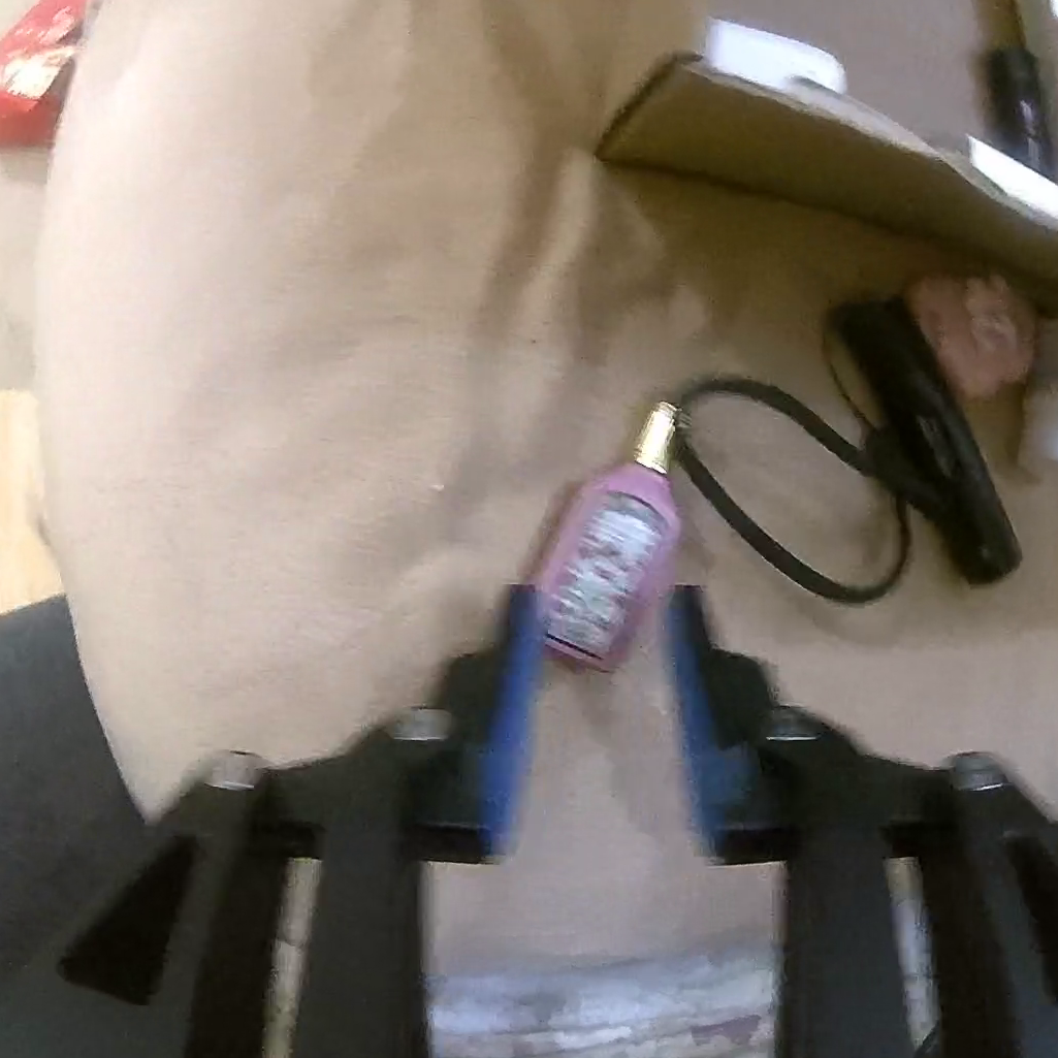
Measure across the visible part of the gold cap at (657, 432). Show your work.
Actual span: about 1.6 cm
Opposite edges: (649, 467), (666, 401)
Span in the image = sqrt((666 - 649)^2 + (467 - 401)^2) = 68 px
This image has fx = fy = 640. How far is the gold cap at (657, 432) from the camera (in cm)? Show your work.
Depth = focal length * actual span / span in the image = 640 * 1.6 / 68 = 15.1 cm
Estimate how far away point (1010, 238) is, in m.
0.108
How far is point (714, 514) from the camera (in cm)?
15.1
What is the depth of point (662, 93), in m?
0.079
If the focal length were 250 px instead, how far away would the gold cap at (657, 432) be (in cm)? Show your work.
Depth = focal length * actual span / span in the image = 250 * 1.6 / 68 = 5.9 cm
